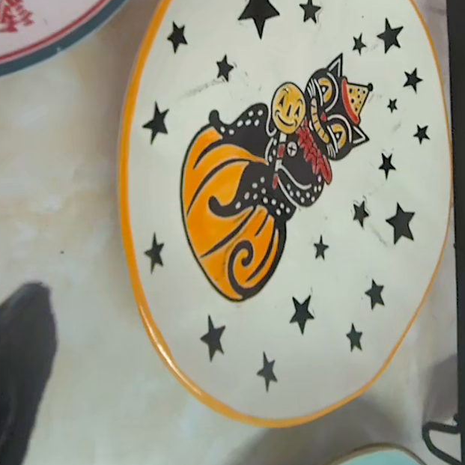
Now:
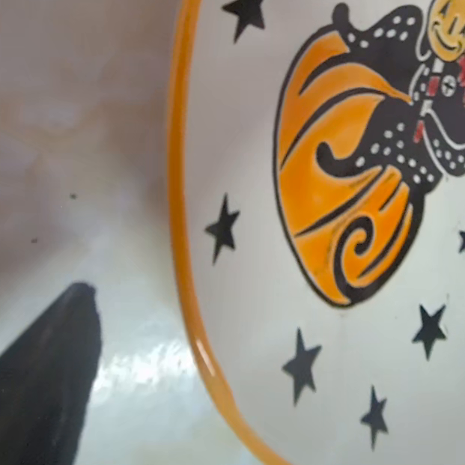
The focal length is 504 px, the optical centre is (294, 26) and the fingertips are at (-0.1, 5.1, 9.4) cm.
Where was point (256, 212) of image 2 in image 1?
[174, 244]
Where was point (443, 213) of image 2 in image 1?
[300, 233]
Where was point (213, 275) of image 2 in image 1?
[152, 279]
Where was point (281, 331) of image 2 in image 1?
[197, 316]
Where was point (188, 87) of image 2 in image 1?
[127, 174]
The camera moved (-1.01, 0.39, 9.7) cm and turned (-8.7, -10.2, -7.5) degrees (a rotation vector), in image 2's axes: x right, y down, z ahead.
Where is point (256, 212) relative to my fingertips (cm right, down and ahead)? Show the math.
Match in image 1: (174, 244)
Lens distortion: small, but non-square pixels can throw off triangulation
Depth: about 11.7 cm
Right of the camera: about -0.9 cm
Down from the camera: about 4.1 cm
From the fingertips = (right, down, depth) - fingertips = (-0.9, 4.1, 11.7) - (-0.1, 5.1, 9.4) = (-0.8, -1.0, 2.3) cm
Between the fingers? no
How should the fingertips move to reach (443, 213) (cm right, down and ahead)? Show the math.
Match in image 1: (300, 233)
Lens distortion: small
Corrected for the turn = (300, 233) rotated by (8.7, 10.2, 7.5) degrees = (367, 155)
Shift in x = 367 - 443 = -76 px
Pixels from centre = 367 - 294 = 73 px
Depth = (focal length * move right - pixels from centre * move ahead) / shift = (504 * (-1.01) - 73 * 9.7) / (-76) = (-509.04 - 708.1) / (-76) = -1217.14 / (-76) = 16.0 cm
Right of the camera: about 4.8 cm
Down from the camera: about 5.6 cm
From the fingertips = (right, down, depth) - fingertips = (4.8, 5.6, 16.0) - (-0.1, 5.1, 9.4) = (4.9, 0.5, 6.6) cm
Between the fingers? no
